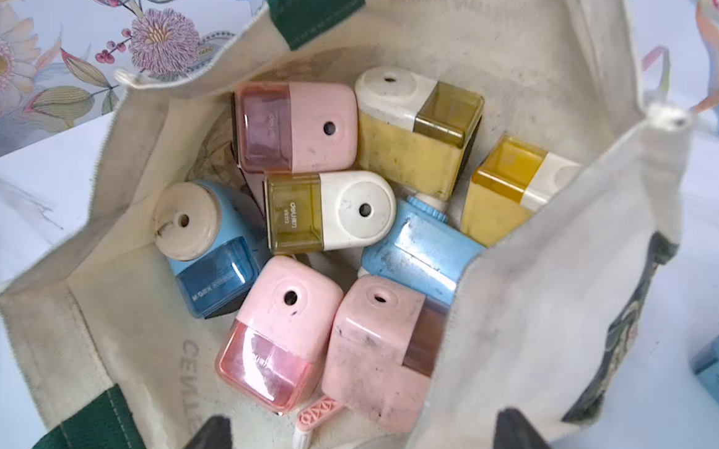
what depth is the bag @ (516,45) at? 23.1 centimetres.
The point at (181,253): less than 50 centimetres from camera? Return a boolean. True
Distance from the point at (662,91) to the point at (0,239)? 71.9 centimetres.
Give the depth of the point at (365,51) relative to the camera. 26.9 centimetres.
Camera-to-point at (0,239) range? 39.5 centimetres.
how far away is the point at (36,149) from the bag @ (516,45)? 51.5 centimetres.
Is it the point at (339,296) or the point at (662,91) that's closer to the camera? The point at (339,296).
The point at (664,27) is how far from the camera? 45.1 centimetres.
